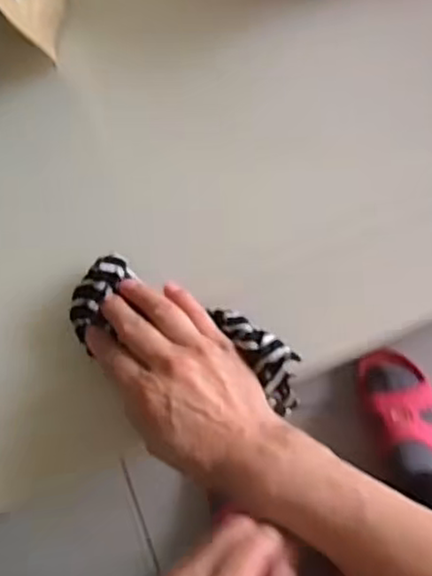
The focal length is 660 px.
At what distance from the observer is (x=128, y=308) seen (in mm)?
457

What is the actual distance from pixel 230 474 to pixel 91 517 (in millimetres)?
609

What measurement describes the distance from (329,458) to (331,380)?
18.45 inches

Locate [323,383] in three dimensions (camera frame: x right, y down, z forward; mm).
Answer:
(142, 122, 858)

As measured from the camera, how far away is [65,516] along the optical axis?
94.5 cm

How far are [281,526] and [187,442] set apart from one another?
7.4 cm

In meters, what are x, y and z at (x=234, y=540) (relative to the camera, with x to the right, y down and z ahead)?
(0.012, 0.134, 0.376)

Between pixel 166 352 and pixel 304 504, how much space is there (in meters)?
0.124

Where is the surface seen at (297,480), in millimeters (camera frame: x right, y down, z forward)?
(49, 108, 386)

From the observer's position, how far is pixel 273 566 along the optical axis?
37.1 centimetres

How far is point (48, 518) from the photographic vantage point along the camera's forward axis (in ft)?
3.064

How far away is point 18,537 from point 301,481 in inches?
24.92

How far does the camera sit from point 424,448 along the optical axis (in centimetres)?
77.4

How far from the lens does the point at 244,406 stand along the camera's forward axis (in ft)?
1.398

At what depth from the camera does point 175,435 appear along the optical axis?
0.419 metres

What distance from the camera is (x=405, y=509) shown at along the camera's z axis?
35.8 centimetres

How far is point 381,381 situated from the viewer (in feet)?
2.720
